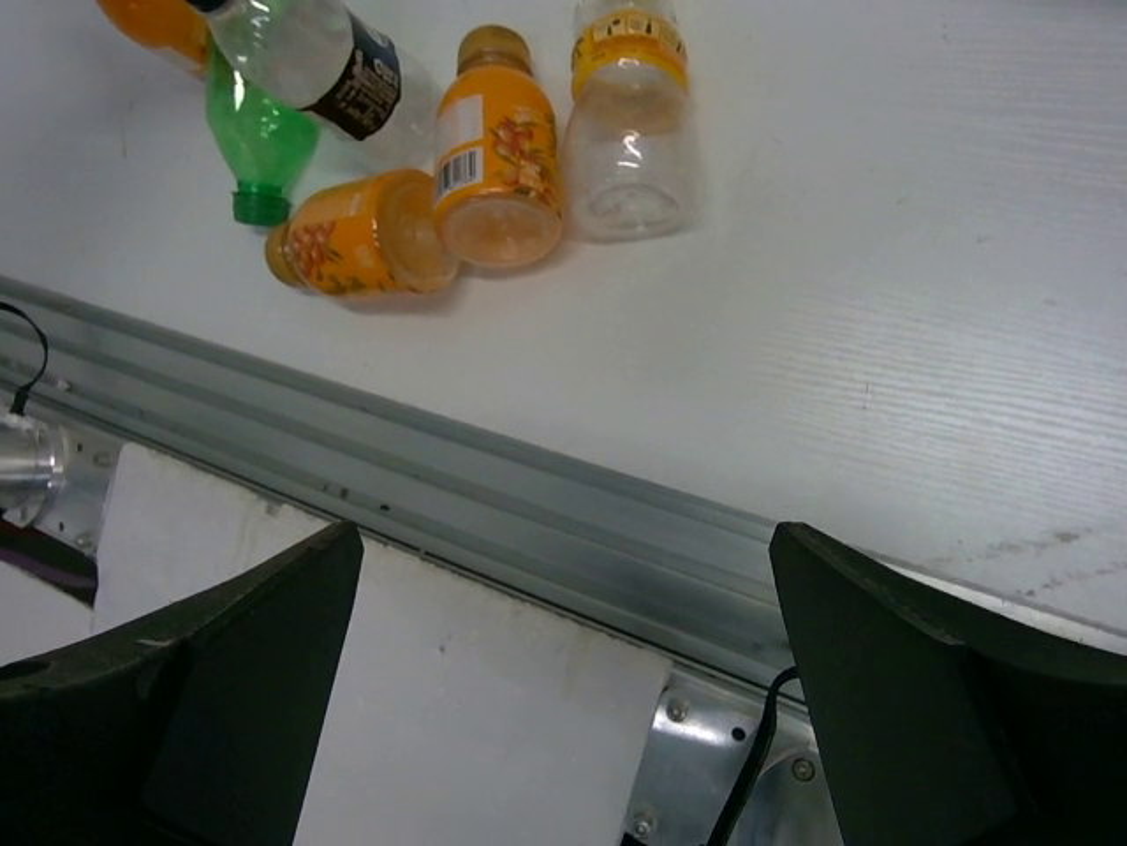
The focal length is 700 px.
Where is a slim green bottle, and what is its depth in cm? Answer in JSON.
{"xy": [268, 141], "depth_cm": 41.0}
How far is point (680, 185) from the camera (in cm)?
32.6
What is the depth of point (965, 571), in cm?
29.7
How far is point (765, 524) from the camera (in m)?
0.329
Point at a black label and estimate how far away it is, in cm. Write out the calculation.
Pixel: (361, 101)
Edge pixels: (340, 127), (386, 37)
Size in pixels = sqrt((386 - 340)^2 + (127 - 37)^2) = 101 px
True size: about 5.0 cm
Depth = focal length * true size / size in pixels = 700 * 5.0 / 101 = 34.7 cm
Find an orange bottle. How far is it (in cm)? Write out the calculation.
Pixel: (499, 219)
Edge pixels: (439, 147), (555, 147)
Size in pixels = 555 - 439 = 116 px
True size: about 5.5 cm
Depth = focal length * true size / size in pixels = 700 * 5.5 / 116 = 33.2 cm
